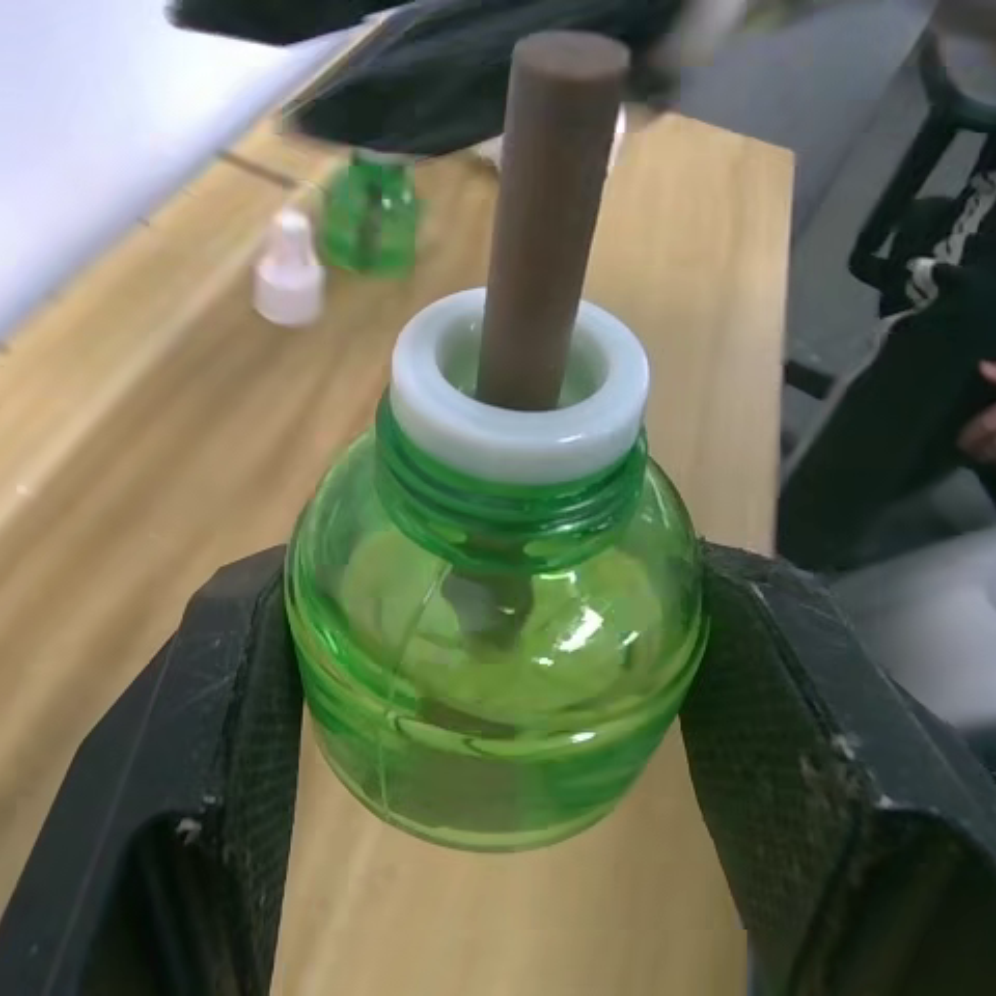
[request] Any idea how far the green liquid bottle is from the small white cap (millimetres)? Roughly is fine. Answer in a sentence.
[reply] The estimated distance from the small white cap to the green liquid bottle is 270 mm.
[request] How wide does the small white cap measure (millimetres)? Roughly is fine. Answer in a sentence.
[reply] The width of the small white cap is 25 mm.
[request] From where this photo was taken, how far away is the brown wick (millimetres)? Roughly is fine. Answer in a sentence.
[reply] The brown wick sits 59 mm from the camera.
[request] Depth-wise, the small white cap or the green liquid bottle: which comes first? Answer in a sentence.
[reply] Of the green liquid bottle and the small white cap, the one nearer the lens is the green liquid bottle.
